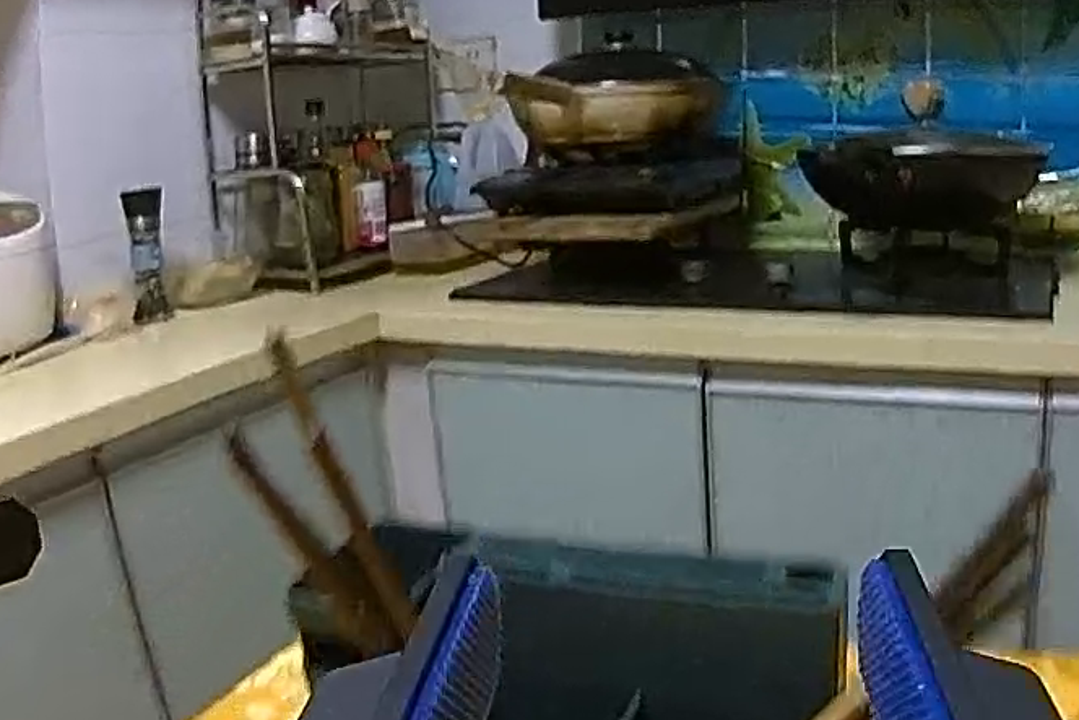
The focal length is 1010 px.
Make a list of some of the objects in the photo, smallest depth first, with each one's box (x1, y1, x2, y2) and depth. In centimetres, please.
wooden chopstick: [224, 426, 403, 650], 32.4 cm
black wok: [800, 128, 1046, 232], 107.9 cm
black gas stove: [453, 231, 1058, 320], 120.9 cm

